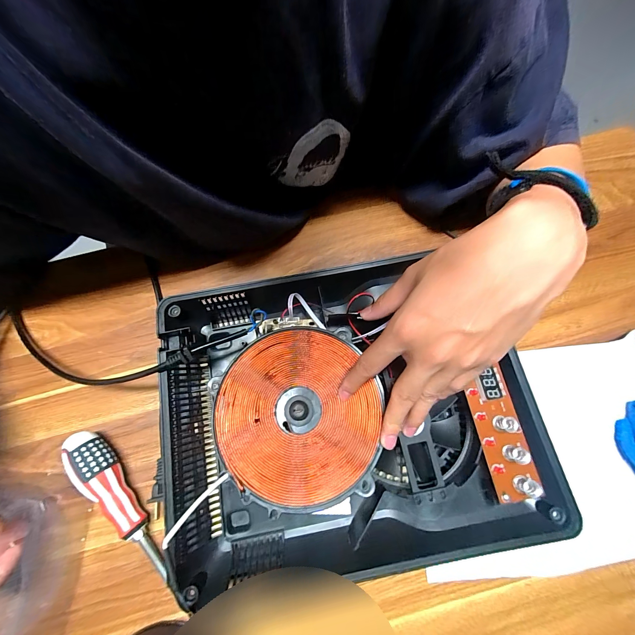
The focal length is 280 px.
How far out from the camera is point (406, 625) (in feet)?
0.85

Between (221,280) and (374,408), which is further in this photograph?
(221,280)

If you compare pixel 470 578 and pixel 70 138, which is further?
pixel 470 578

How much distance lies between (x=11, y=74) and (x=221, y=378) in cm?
23.5

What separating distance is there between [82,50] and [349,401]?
0.30 meters

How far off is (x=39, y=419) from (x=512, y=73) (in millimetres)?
563

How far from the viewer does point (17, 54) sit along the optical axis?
141 mm

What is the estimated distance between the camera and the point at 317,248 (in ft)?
1.18

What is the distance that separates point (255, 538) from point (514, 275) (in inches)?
12.11

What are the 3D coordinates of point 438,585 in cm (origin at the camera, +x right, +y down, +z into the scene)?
(11.5, 25.5, 26.3)

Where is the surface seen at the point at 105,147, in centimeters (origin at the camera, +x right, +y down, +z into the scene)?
(-14.1, -11.3, 18.3)

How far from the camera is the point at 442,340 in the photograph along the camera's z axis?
0.18m

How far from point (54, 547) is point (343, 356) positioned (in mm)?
347

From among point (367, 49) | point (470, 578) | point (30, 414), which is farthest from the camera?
point (30, 414)

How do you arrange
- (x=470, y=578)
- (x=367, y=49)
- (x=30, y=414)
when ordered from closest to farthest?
(x=367, y=49) < (x=470, y=578) < (x=30, y=414)

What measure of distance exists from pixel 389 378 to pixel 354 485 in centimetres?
9.7

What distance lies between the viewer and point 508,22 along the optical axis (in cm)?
19.2

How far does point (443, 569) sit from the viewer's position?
26.2cm

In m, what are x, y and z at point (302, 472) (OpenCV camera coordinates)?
(-0.013, 0.135, 0.240)

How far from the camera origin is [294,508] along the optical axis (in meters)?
0.23

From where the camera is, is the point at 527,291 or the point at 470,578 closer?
the point at 527,291

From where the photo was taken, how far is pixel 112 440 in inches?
11.95

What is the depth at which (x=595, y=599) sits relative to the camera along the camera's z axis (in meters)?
0.26
